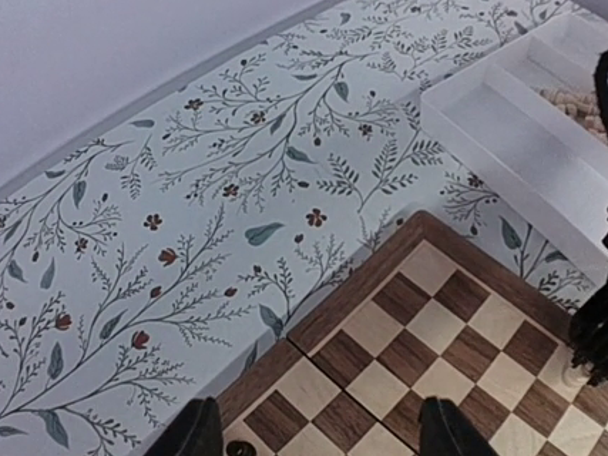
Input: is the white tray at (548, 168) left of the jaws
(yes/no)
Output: no
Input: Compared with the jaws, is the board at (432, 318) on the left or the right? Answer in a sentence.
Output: With the gripper as reference, the board at (432, 318) sits to the right.
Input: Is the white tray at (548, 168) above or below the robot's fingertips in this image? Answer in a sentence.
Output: In the image, the white tray at (548, 168) is above the robot's fingertips.
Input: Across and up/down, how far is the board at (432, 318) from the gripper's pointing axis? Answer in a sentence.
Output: Aligning the claw with the board at (432, 318) in the tool frame takes 7.5 cm right and 13.4 cm down.
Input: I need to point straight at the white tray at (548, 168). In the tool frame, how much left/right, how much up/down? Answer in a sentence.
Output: To line the gripper up with the white tray at (548, 168) in its own frame, it should move 20.9 cm right and 8.4 cm down.
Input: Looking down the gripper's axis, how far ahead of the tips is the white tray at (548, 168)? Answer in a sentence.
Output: Along the tool axis, the white tray at (548, 168) sits beyond the tool tip by 31.2 cm.
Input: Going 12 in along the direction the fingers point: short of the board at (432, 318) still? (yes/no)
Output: no
